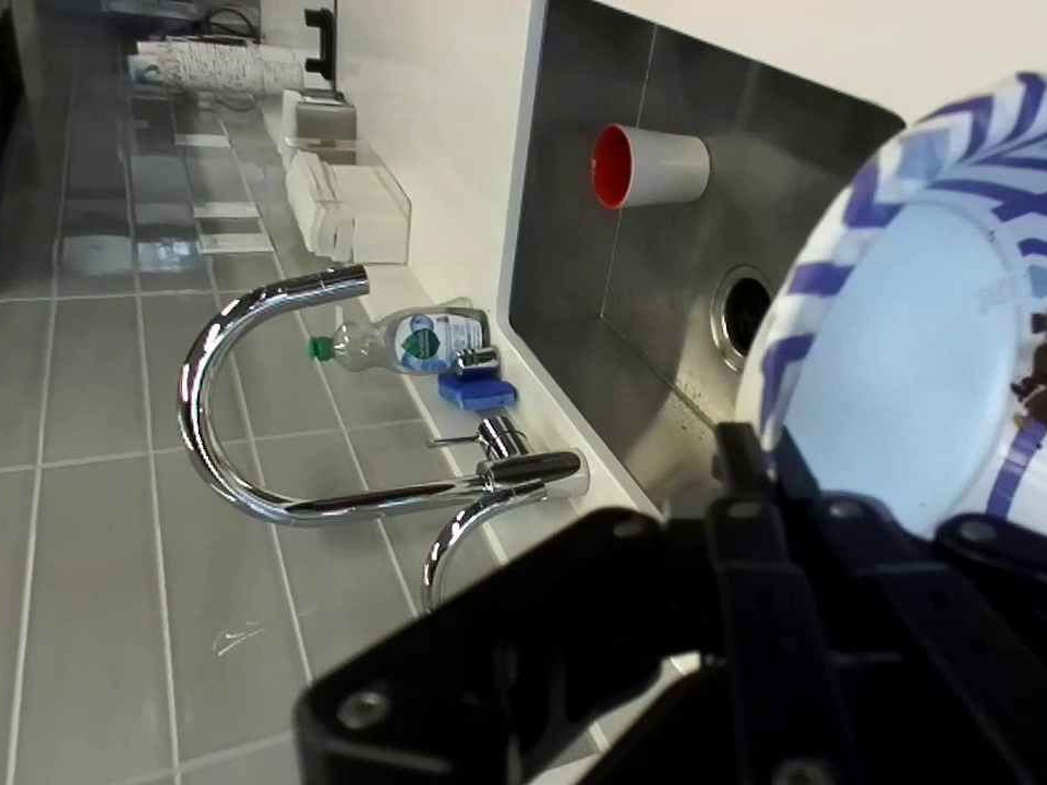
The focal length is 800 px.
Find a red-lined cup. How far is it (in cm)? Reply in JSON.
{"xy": [651, 165], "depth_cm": 87.1}
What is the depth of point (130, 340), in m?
1.053
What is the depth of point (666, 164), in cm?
88.5
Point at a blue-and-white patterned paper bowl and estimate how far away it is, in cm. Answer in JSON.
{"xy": [1005, 219], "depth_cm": 18.4}
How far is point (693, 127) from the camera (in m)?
0.934
